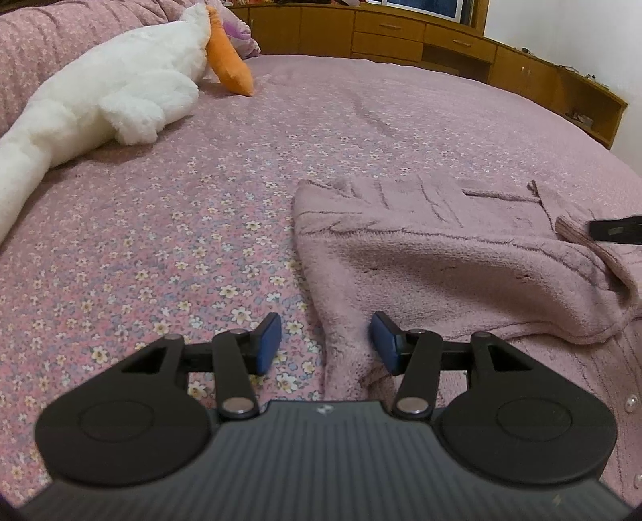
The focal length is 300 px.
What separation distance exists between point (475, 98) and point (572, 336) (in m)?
0.903

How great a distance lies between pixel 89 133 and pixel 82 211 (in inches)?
6.12

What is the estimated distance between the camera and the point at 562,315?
0.136 m

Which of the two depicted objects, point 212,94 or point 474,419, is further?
point 212,94

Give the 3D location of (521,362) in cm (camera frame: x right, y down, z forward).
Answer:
(6.0, 3.4, 7.2)

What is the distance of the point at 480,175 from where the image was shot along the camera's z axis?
33.9 cm

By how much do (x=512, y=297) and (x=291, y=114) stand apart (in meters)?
0.420

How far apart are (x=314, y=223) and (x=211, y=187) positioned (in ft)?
0.436

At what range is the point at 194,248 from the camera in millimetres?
209

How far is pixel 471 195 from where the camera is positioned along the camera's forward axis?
0.280 metres

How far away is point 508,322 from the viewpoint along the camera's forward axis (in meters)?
0.152

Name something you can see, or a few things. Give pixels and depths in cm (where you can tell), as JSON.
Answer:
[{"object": "ribbed cuff", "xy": [574, 235]}, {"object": "pink knit cardigan", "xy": [462, 265]}, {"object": "long white plush goose", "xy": [120, 92], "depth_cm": 29.8}, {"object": "flowered bedspread", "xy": [161, 241], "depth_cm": 21.1}]

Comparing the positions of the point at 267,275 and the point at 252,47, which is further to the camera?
the point at 252,47

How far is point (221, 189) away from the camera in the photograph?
0.890 ft

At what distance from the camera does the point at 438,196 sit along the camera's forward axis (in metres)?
0.269

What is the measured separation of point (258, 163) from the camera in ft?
1.024

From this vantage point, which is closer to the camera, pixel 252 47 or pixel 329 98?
pixel 329 98

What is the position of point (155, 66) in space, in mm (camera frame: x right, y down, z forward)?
(-264, -290, 347)
